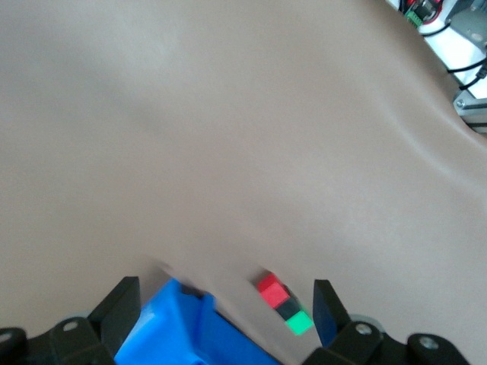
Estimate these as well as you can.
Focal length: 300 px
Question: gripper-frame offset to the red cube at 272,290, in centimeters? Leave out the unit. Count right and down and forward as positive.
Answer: 5.1, 12.7, 28.6

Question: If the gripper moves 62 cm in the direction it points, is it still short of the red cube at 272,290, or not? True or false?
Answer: False.

